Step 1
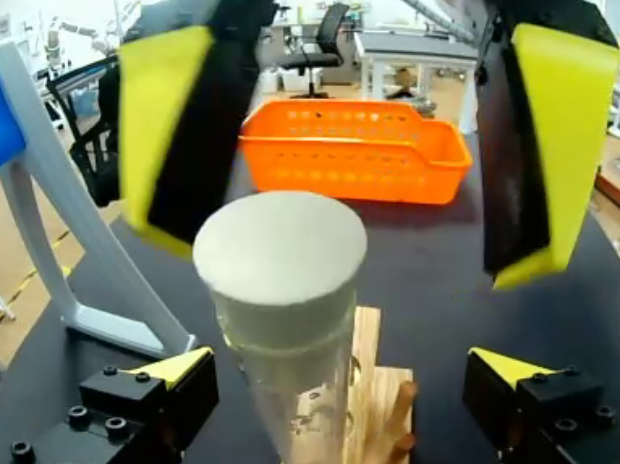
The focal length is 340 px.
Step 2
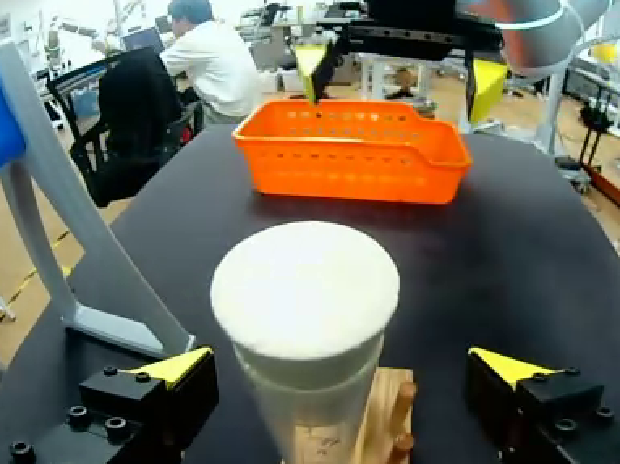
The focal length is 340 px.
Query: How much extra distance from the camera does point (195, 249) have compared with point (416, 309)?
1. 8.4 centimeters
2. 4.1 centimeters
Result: 1
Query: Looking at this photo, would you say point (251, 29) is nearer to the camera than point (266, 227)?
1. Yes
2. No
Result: 2
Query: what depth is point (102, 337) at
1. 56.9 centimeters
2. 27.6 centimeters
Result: 2
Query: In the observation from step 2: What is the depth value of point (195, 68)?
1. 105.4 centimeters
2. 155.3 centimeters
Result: 2
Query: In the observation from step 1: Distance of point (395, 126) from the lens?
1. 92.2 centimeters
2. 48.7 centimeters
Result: 2
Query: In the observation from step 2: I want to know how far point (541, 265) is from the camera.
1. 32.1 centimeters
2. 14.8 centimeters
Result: 1
